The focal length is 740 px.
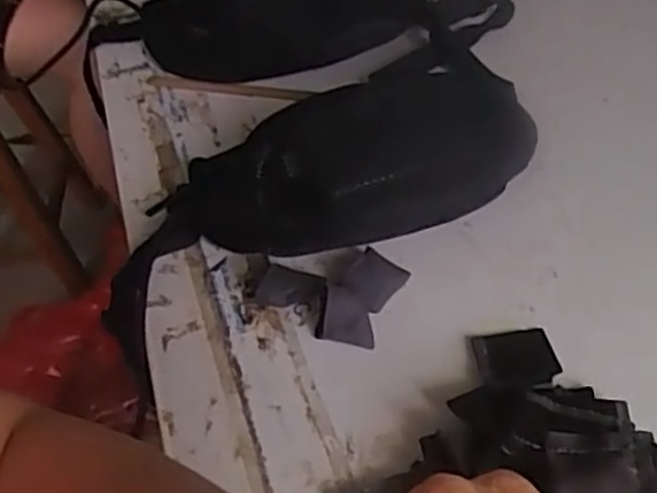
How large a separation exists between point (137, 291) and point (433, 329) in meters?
0.216

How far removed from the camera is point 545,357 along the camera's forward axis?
0.458 meters

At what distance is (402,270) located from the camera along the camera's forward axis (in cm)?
53.1

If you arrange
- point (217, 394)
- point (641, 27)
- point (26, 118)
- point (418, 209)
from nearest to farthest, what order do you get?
point (217, 394) → point (418, 209) → point (641, 27) → point (26, 118)

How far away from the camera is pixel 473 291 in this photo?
509mm

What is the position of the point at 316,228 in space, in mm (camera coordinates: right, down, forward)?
(-8, -14, 544)

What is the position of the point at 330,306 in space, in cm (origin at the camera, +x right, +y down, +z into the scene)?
(0.2, 3.9, 49.6)

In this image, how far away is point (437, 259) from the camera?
0.530 meters

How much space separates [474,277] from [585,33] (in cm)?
33.1

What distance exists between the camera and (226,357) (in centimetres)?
50.9

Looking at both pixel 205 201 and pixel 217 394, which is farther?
pixel 205 201

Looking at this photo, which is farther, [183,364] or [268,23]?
[268,23]

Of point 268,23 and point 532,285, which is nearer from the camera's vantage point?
point 532,285

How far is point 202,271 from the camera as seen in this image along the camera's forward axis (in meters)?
0.563

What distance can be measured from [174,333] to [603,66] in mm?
450

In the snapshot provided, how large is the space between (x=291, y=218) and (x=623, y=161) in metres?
0.275

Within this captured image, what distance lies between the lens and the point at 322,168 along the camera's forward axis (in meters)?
0.557

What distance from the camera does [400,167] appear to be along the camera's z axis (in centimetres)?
54.1

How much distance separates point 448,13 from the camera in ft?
2.483

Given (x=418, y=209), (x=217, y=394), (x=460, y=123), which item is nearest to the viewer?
(x=217, y=394)

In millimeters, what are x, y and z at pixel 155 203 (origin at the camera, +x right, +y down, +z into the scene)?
(-139, -36, 626)

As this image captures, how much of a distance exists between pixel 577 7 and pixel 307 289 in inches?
17.19

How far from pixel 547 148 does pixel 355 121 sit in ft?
0.555
